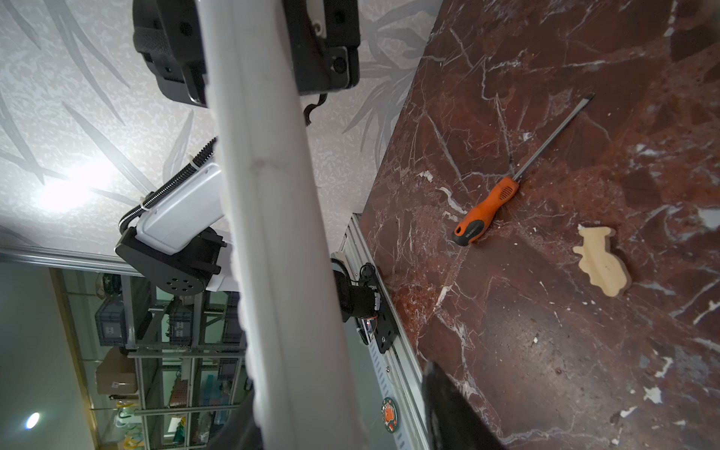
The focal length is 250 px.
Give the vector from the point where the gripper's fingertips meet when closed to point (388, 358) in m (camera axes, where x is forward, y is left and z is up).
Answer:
(0.400, -0.074, -0.189)

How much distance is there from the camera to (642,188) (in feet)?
0.676

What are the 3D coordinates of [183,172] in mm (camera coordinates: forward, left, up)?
(259, 170, 52)

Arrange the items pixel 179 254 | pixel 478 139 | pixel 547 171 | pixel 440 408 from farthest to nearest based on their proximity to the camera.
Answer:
pixel 478 139
pixel 179 254
pixel 547 171
pixel 440 408

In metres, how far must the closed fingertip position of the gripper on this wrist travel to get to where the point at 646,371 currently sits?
0.245

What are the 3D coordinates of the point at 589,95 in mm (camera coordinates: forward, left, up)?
(253, -238, 123)

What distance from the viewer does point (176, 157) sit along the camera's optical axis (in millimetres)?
640

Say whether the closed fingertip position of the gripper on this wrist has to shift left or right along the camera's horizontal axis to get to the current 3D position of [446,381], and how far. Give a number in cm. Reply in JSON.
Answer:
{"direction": "right", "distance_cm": 3.0}

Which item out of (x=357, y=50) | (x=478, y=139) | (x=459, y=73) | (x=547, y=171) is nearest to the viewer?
(x=357, y=50)

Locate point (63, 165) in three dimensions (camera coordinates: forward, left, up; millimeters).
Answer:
(595, 675, 136)

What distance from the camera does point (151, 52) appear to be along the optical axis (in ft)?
0.578

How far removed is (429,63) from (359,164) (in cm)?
29.3

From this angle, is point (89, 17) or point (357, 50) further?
point (89, 17)

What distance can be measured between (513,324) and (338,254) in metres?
0.599

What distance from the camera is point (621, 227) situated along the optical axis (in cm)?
21.4

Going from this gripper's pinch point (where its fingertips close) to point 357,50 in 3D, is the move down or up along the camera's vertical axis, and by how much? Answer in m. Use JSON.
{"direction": "up", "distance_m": 0.151}

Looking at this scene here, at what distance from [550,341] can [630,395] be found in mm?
59

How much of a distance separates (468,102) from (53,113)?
84.2 centimetres

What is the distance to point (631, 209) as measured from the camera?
21.0cm

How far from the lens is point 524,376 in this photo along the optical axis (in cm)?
26.5

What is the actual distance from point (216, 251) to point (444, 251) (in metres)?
0.352

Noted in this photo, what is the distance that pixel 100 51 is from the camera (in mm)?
514

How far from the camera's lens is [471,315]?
34.0cm

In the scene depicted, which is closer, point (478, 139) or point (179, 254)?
point (179, 254)

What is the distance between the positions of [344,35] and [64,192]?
0.846 meters

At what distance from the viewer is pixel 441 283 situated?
0.402 m

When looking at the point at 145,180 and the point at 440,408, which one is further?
the point at 145,180
